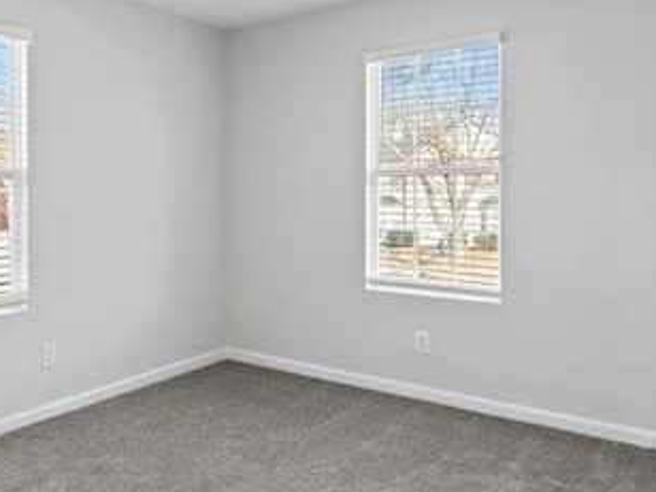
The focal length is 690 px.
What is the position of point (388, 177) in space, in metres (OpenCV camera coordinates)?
(0.35, -0.43, 4.42)

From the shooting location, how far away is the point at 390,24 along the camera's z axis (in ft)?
13.9

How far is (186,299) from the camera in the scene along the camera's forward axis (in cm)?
470

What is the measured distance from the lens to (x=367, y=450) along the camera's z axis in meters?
3.49

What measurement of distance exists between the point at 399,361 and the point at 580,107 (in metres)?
1.75

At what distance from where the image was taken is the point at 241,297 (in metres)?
5.00

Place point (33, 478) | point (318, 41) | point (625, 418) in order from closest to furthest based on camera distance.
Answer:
point (33, 478) < point (625, 418) < point (318, 41)

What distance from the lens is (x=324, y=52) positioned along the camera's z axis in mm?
4496

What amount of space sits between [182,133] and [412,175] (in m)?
1.53

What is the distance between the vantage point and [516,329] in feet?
13.2

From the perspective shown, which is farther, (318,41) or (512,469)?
(318,41)

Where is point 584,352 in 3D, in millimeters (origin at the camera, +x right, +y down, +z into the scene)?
(1248, 521, 3850)

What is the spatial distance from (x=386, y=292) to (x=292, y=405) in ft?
2.95

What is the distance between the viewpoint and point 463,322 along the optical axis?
4.17 metres

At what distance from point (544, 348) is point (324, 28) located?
2304 mm

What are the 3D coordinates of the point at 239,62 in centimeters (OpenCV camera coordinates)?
(-64, -132, 485)

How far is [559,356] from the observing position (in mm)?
3918

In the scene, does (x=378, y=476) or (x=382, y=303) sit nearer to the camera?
(x=378, y=476)

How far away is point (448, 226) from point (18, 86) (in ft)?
8.42

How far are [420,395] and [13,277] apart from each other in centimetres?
245

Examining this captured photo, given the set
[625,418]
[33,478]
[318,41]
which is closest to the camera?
[33,478]

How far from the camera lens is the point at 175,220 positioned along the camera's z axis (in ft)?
14.9

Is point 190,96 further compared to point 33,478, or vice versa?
point 190,96
